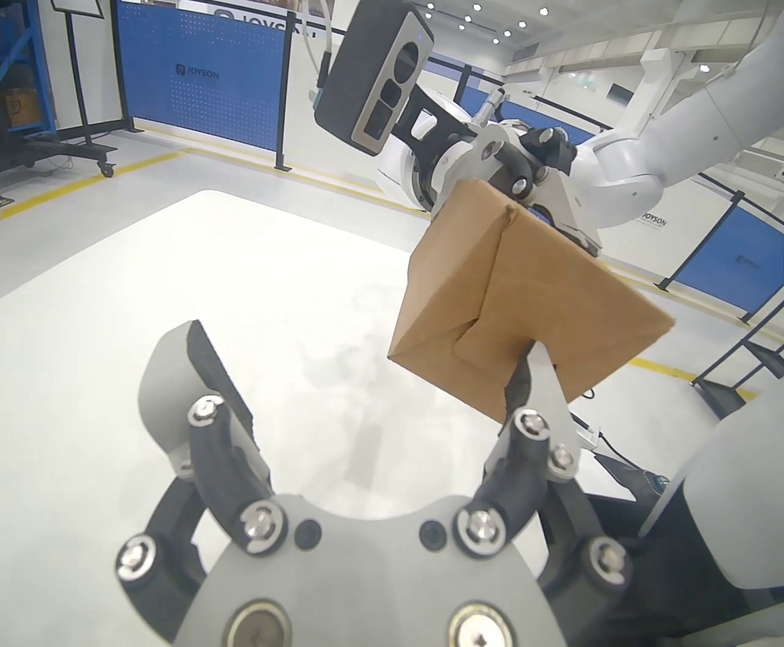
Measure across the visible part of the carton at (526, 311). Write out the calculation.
Physical size ≈ 8.3 cm
Edges: (465, 403), (573, 242)
Apparent size = √((573 - 465)² + (403 - 242)²) = 194 px
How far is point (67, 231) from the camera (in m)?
1.327
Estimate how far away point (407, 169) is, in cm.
24.4
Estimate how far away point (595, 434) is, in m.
1.150
